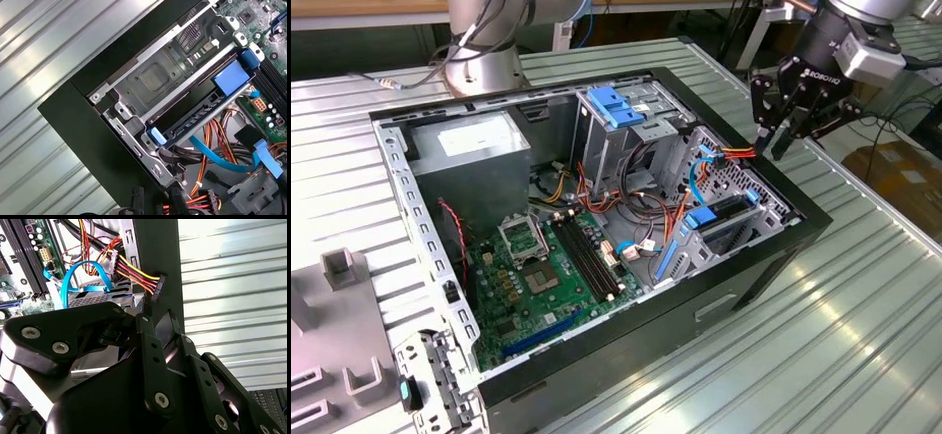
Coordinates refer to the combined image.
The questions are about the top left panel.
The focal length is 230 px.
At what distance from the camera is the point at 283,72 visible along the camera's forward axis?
0.35 metres

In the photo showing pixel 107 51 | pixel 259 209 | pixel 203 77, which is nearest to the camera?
pixel 107 51

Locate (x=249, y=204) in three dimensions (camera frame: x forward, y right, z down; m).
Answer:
(0.304, 0.142, 0.130)

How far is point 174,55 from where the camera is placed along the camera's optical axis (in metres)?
0.35

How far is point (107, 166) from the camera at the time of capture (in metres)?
0.18

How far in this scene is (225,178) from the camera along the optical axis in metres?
0.36

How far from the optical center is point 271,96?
1.118 feet

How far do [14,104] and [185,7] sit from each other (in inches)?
11.89

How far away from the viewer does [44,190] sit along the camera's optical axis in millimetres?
358

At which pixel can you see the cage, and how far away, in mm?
(156, 77), 356 mm

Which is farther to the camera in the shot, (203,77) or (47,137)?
(47,137)

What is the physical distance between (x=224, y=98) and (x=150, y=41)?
3.43 inches

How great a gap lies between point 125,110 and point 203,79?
0.07 meters

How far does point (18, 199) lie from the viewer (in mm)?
357

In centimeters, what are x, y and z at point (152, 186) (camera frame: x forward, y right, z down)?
(18.7, 0.7, 6.5)

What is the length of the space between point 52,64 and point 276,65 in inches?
13.54

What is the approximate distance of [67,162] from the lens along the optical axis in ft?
1.18

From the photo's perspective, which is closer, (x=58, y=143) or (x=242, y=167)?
(x=242, y=167)
